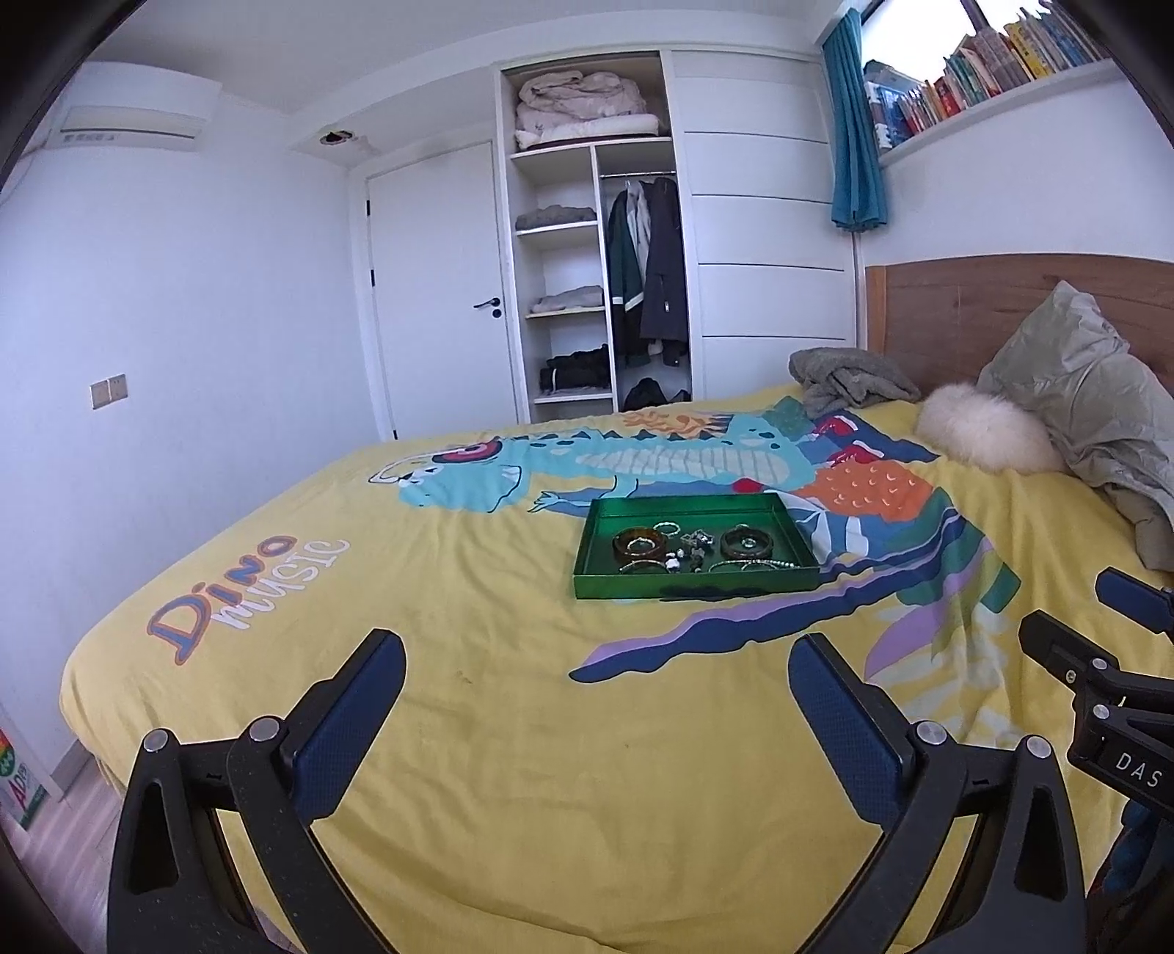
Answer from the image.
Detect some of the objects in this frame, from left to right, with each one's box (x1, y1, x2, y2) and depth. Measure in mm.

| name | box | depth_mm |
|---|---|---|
| white door | [368, 144, 517, 439] | 2121 |
| grey blanket | [515, 204, 596, 231] | 1642 |
| green tray | [573, 493, 820, 600] | 527 |
| dark hanging jacket | [605, 192, 649, 366] | 1754 |
| dark hanging jacket | [640, 177, 689, 342] | 1710 |
| grey blanket | [789, 347, 921, 420] | 987 |

